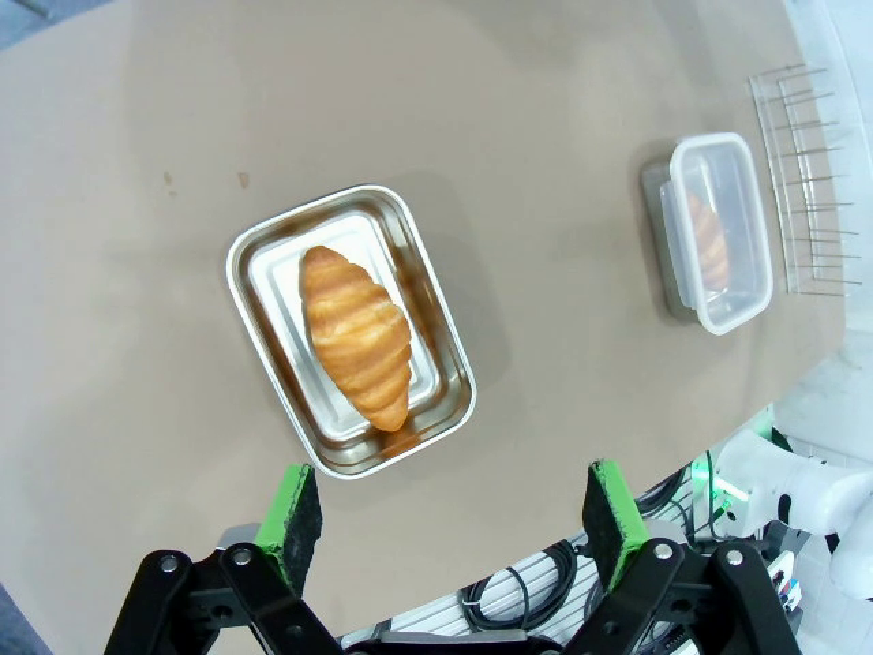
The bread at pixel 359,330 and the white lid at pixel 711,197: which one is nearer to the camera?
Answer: Should be the bread.
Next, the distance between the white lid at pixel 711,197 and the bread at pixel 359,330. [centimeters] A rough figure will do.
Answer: Roughly 41 cm in a straight line.
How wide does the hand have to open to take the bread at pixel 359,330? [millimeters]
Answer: My estimate is 65 mm.
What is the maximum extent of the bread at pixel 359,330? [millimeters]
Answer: around 126 mm
